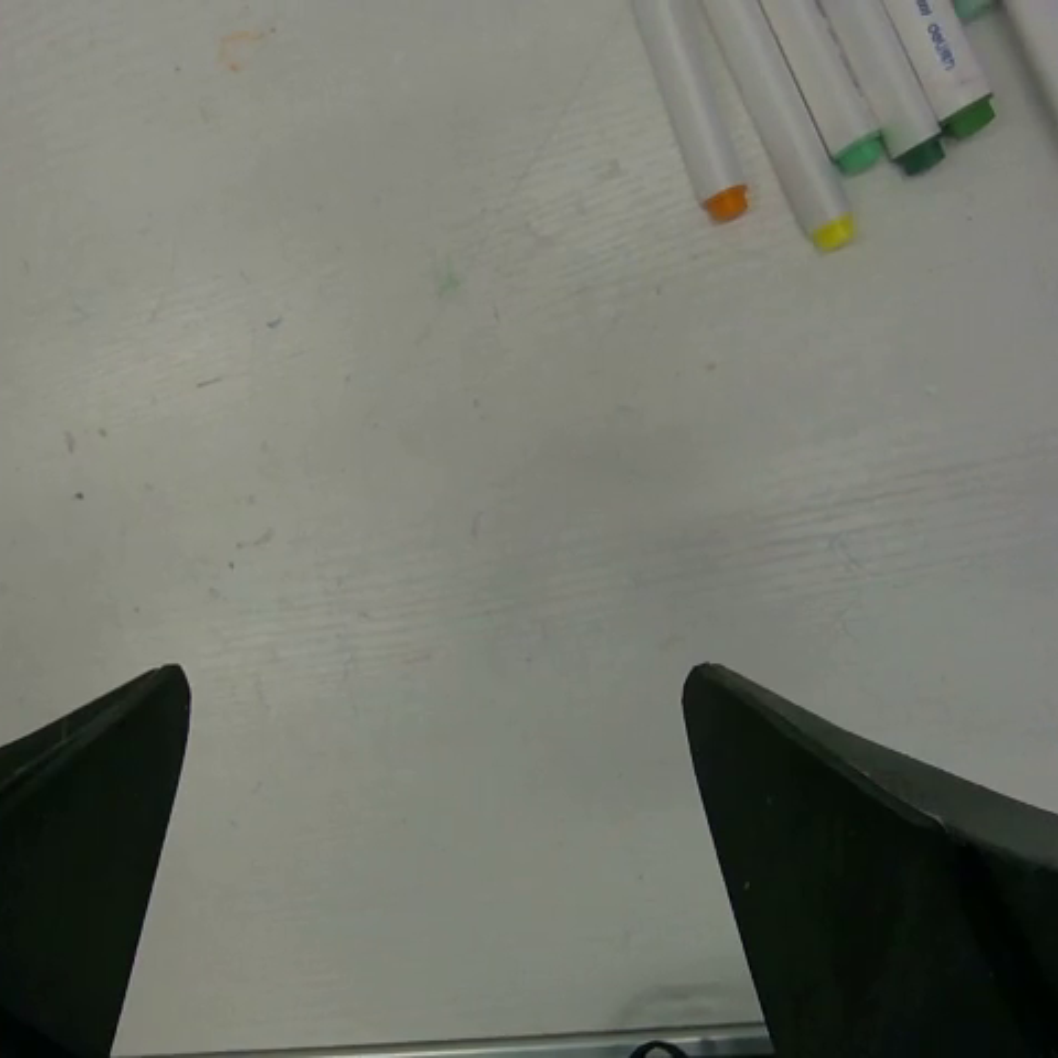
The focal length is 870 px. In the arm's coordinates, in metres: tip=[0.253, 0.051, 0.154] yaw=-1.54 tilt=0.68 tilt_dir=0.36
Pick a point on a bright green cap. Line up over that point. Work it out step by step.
Bright green cap: at (922, 155)
Spot straight below the gripper: (551, 497)
Gap right in the picture ≈ 0.099 m
Gap up in the picture ≈ 0.100 m
Picture right, in the arm's axes = (cos(yaw), sin(yaw)) = (cos(-1.54), sin(-1.54)) = (0.031, -1.000)
Picture up, in the arm's axes = (-sin(yaw), cos(yaw)) = (1.000, 0.031)
Move = gap right × picture right + gap up × picture up = 0.099 × (0.031, -1.000) + 0.100 × (1.000, 0.031) = (0.103, -0.096) m
Goal = tip + move = (0.253, 0.051) + (0.103, -0.096) = (0.356, -0.045) m
Length of the move = √(0.103² + (-0.096)²) = 0.141 m
Lined up before moving (within 0.02 m)? 0.141 ≥ 0.02, so no
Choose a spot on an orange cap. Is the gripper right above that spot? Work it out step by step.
Orange cap: at (730, 203)
Spot straight below the gripper: (551, 497)
Gap right in the picture ≈ 0.051 m
Gap up in the picture ≈ 0.089 m
Picture right, in the arm's axes = (cos(yaw), sin(yaw)) = (cos(-1.54), sin(-1.54)) = (0.031, -1.000)
Picture up, in the arm's axes = (-sin(yaw), cos(yaw)) = (1.000, 0.031)
Move = gap right × picture right + gap up × picture up = 0.051 × (0.031, -1.000) + 0.089 × (1.000, 0.031) = (0.091, -0.048) m
Goal = tip + move = (0.253, 0.051) + (0.091, -0.048) = (0.344, 0.003) m
Length of the move = √(0.091² + (-0.048)²) = 0.103 m
Lined up (within 0.02 m)? 0.103 ≥ 0.02, so no
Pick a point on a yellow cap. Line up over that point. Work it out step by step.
Yellow cap: at (838, 232)
Spot straight below the gripper: (551, 497)
Gap right in the picture ≈ 0.081 m
Gap up in the picture ≈ 0.082 m
Picture right, in the arm's axes = (cos(yaw), sin(yaw)) = (cos(-1.54), sin(-1.54)) = (0.031, -1.000)
Picture up, in the arm's axes = (-sin(yaw), cos(yaw)) = (1.000, 0.031)
Move = gap right × picture right + gap up × picture up = 0.081 × (0.031, -1.000) + 0.082 × (1.000, 0.031) = (0.085, -0.078) m
Goal = tip + move = (0.253, 0.051) + (0.085, -0.078) = (0.338, -0.027) m
Length of the move = √(0.085² + (-0.078)²) = 0.115 m
Lined up before moving (within 0.02 m)? 0.115 ≥ 0.02, so no
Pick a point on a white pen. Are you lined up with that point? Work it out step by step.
White pen: at (750, 49)
Spot straight below the gripper: (551, 497)
Gap right in the picture ≈ 0.053 m
Gap up in the picture ≈ 0.131 m
Picture right, in the arm's axes = (cos(yaw), sin(yaw)) = (cos(-1.54), sin(-1.54)) = (0.031, -1.000)
Picture up, in the arm's axes = (-sin(yaw), cos(yaw)) = (1.000, 0.031)
Move = gap right × picture right + gap up × picture up = 0.053 × (0.031, -1.000) + 0.131 × (1.000, 0.031) = (0.133, -0.049) m
Goal = tip + move = (0.253, 0.051) + (0.133, -0.049) = (0.386, 0.002) m
Length of the move = √(0.133² + (-0.049)²) = 0.142 m
Lined up (within 0.02 m)? 0.142 ≥ 0.02, so no
